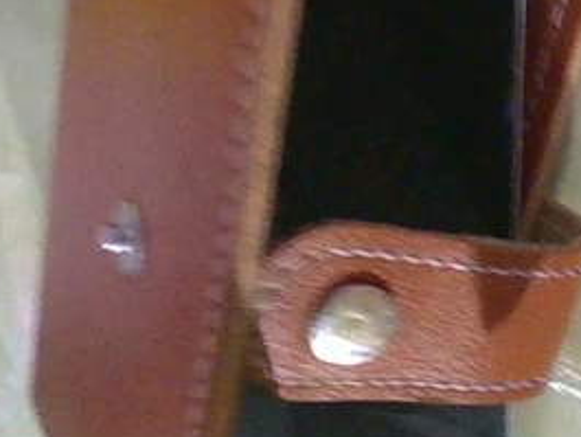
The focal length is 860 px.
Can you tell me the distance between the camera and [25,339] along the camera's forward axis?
190mm

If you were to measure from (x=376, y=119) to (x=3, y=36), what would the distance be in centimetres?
10.0

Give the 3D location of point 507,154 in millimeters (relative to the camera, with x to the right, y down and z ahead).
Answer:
(26, -8, 99)

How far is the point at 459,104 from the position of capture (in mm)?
100

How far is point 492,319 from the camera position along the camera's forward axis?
98 mm

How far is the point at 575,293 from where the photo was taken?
0.101 m

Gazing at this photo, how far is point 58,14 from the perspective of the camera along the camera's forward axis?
16.3 cm

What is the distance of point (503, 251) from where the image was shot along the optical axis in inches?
3.66

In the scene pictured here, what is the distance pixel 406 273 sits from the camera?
9.3 centimetres

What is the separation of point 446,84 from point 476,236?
0.019 meters

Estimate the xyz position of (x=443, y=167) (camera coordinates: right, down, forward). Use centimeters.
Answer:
(1.9, -0.6, 10.1)

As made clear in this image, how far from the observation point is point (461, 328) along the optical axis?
0.097m

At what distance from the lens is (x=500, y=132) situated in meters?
0.099

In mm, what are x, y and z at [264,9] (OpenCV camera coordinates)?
(-2, -21, 84)

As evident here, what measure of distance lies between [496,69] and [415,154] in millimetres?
14
